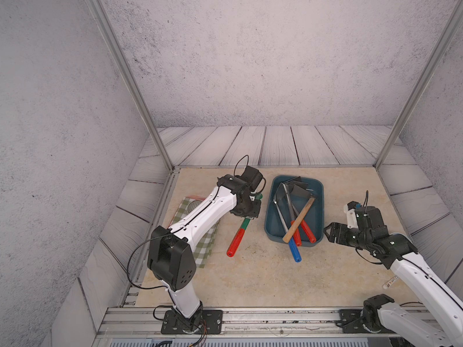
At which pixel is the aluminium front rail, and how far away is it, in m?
(293, 326), 0.740 m
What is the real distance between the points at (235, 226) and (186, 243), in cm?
53.9
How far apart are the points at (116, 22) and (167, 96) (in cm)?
28.1
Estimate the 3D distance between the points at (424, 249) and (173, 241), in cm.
99.3
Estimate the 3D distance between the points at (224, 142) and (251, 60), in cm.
42.0
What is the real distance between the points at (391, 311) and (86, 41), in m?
1.213
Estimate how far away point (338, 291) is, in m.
0.815
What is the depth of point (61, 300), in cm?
59.7
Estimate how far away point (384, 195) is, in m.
1.106
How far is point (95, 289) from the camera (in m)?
0.709
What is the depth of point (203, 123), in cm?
107.1
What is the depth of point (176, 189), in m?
1.142
